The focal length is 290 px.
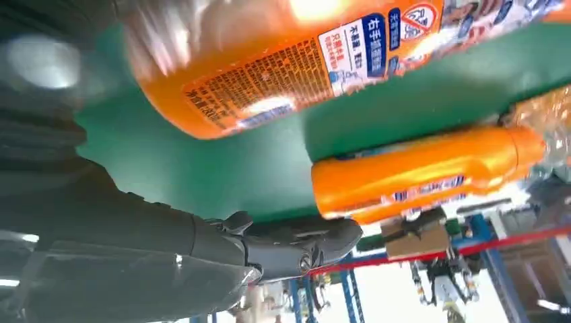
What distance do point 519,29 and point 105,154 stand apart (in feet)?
1.231

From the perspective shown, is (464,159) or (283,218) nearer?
(464,159)

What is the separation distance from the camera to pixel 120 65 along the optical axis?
186 millimetres

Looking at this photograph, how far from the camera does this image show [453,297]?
3154mm

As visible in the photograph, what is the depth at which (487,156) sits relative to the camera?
0.308m

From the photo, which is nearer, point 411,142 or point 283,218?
point 411,142

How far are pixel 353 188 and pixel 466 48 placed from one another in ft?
0.589

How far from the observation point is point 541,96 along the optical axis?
1.036 ft

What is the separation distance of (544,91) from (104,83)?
42.1 centimetres

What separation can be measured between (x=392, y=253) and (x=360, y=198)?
81.7 centimetres

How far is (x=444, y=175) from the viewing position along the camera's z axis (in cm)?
32.2

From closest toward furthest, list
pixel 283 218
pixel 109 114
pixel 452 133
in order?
pixel 109 114 < pixel 452 133 < pixel 283 218

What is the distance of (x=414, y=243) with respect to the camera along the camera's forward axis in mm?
1005

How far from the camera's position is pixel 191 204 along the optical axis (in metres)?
0.487

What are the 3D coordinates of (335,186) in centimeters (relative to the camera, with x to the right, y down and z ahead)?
(6.0, 2.7, 35.1)

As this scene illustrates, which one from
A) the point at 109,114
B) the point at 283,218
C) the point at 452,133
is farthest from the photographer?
the point at 283,218

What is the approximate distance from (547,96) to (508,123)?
0.045 metres

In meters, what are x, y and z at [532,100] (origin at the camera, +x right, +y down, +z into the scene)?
(0.273, -0.070, 0.318)

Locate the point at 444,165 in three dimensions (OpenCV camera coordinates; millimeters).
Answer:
(173, 2, 316)

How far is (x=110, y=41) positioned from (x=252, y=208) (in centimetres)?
43.6

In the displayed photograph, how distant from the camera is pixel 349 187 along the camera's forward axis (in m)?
0.345

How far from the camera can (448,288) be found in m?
3.189

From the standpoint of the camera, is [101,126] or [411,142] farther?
[411,142]
